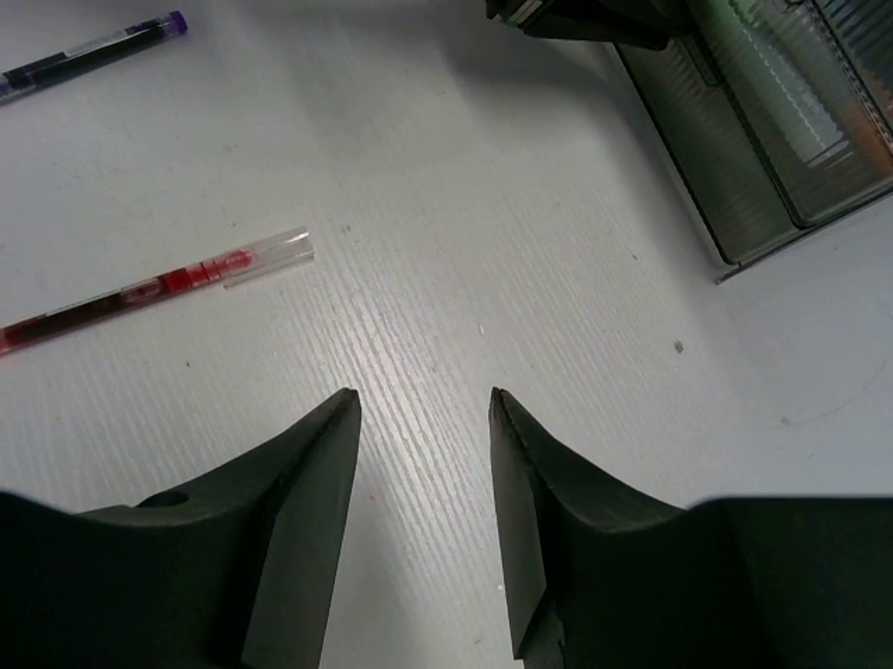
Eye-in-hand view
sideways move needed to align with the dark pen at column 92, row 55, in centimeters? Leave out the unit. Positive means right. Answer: -16.7
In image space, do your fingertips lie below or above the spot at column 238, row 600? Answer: above
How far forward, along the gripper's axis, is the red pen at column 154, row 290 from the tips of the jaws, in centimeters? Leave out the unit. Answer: 8.5
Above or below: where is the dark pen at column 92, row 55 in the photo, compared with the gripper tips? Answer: above
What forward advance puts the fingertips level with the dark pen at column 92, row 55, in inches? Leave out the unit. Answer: 7.5
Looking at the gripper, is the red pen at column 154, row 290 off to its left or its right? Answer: left
